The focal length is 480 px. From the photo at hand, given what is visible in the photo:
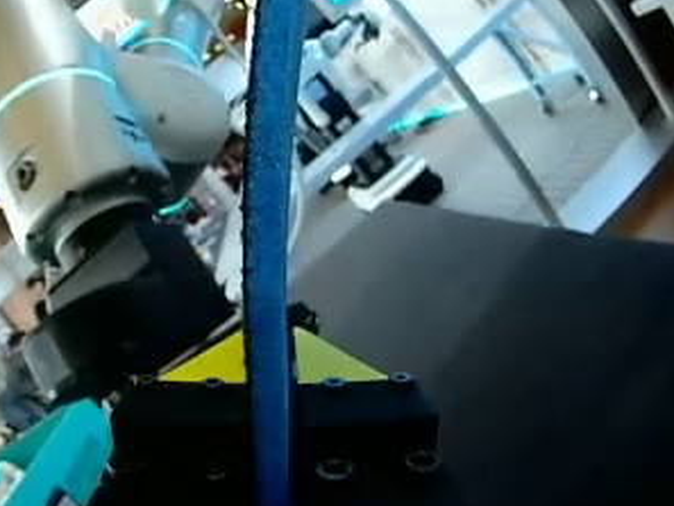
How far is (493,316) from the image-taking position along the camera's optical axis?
441 mm

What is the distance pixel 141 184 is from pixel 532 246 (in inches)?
15.65

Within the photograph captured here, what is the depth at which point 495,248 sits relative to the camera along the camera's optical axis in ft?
1.77

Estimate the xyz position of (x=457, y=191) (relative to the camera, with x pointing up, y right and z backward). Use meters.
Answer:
(0.355, 0.746, -2.896)

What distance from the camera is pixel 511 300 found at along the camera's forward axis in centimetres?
43.8

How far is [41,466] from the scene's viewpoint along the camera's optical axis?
1.608ft

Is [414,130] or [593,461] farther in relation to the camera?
[414,130]

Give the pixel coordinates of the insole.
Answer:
(284,46)

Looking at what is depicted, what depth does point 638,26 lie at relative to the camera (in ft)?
4.89

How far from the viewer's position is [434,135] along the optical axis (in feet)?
14.31

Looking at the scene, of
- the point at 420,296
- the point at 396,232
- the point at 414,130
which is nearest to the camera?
the point at 420,296

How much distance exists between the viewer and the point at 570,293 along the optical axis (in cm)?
37.8

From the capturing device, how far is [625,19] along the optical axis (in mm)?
1440

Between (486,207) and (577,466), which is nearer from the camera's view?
(577,466)

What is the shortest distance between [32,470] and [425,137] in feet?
14.62

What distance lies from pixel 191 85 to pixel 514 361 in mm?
339

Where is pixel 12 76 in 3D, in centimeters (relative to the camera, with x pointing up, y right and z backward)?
(9.1, -18.0, -20.8)

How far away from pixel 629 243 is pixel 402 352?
9.93 inches
